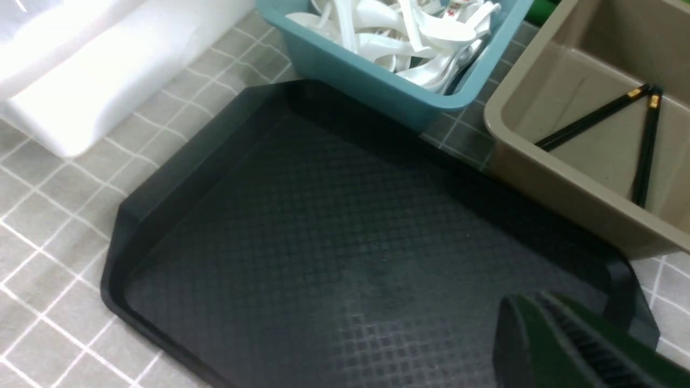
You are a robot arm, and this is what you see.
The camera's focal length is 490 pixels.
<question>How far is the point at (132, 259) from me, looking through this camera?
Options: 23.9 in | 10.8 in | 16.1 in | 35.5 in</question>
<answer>16.1 in</answer>
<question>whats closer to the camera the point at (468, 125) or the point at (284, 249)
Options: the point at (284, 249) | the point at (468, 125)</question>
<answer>the point at (284, 249)</answer>
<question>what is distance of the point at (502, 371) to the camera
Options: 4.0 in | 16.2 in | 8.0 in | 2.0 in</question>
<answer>4.0 in</answer>
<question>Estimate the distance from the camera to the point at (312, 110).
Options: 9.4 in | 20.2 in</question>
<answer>20.2 in</answer>
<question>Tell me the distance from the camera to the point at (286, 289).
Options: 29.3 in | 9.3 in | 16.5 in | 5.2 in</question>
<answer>16.5 in</answer>
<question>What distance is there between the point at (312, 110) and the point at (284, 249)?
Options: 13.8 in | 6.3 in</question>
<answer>6.3 in</answer>
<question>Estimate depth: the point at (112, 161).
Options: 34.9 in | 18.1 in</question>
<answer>18.1 in</answer>
